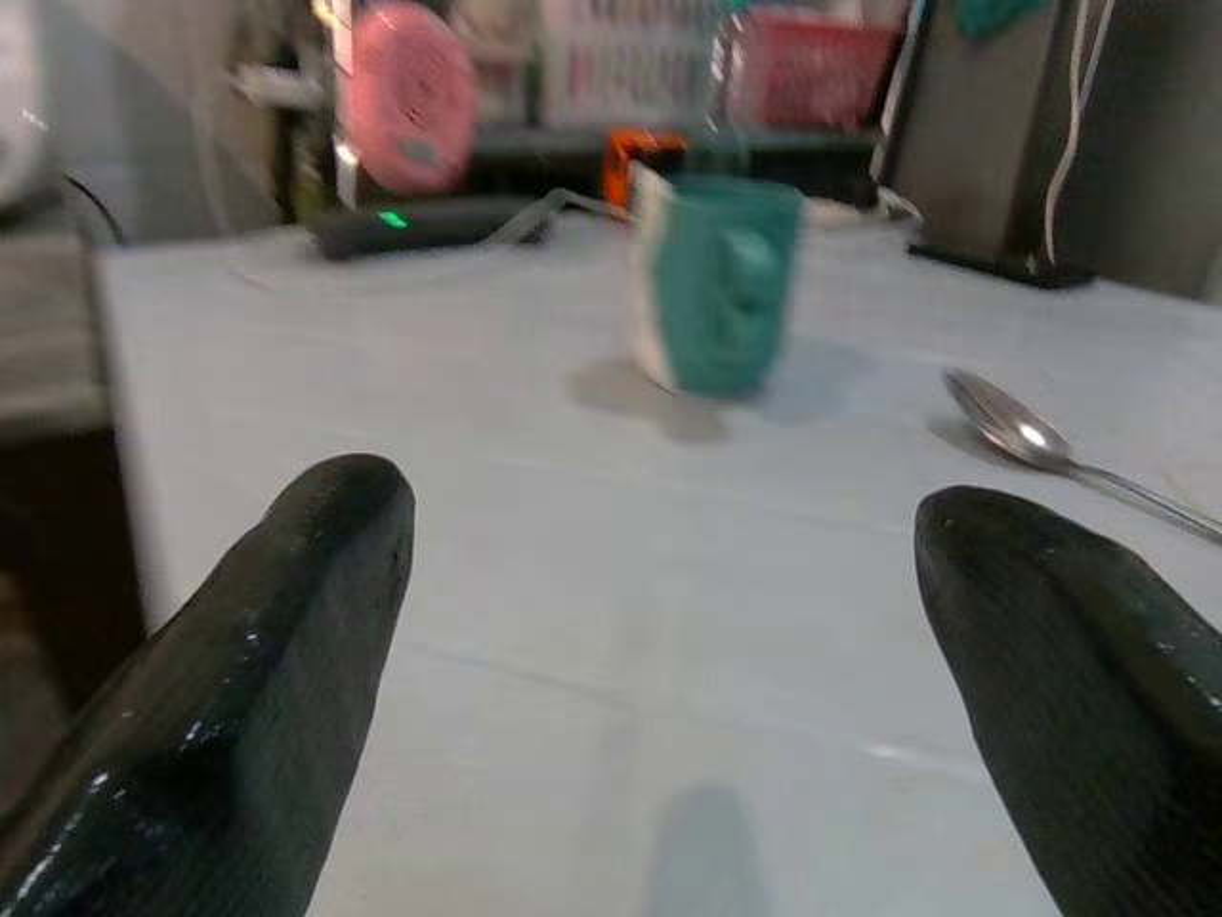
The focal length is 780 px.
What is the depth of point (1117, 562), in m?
0.07
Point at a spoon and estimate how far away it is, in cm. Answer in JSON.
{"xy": [1012, 428], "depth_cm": 32.7}
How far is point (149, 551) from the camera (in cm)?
26.3
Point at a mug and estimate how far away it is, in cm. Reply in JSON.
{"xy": [715, 253], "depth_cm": 32.3}
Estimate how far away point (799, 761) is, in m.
0.19
